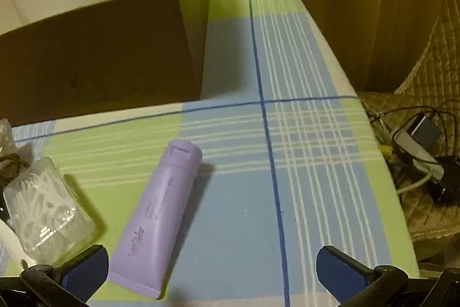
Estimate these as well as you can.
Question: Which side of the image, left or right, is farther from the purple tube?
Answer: Right.

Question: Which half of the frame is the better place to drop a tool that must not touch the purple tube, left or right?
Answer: Right.

